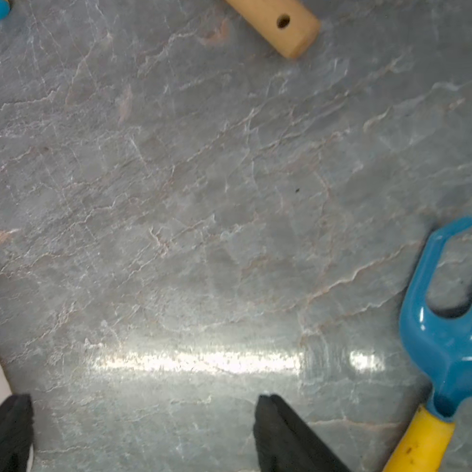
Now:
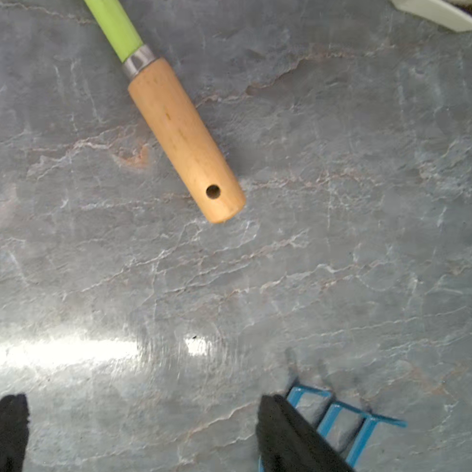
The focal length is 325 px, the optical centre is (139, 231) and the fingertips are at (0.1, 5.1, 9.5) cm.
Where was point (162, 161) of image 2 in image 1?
[240, 28]
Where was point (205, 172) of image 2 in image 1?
[273, 7]
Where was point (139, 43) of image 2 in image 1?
out of view
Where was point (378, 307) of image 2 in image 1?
out of view
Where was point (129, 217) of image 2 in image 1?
[218, 86]
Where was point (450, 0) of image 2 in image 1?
out of view
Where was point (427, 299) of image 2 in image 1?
out of view
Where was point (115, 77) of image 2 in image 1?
out of view
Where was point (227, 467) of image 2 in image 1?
[361, 342]
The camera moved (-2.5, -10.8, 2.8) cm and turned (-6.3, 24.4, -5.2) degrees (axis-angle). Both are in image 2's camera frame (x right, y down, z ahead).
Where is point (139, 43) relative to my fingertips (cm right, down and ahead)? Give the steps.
Same point in image 1: out of view, so can't triangulate
Depth ≈ 15.6 cm
Right of the camera ≈ 0.0 cm
Down from the camera ≈ -8.4 cm
Offset = (right, down, depth) − fingertips = (0.0, -8.4, 15.6) − (0.1, 5.1, 9.5) = (-0.1, -13.5, 6.1) cm
Between the fingers? no
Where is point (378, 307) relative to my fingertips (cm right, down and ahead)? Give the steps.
Same point in image 1: out of view, so can't triangulate
Depth ≈ 21.0 cm
Right of the camera ≈ 15.4 cm
Down from the camera ≈ 4.6 cm
Offset = (right, down, depth) − fingertips = (15.4, 4.6, 21.0) − (0.1, 5.1, 9.5) = (15.3, -0.5, 11.5) cm
Between the fingers? no
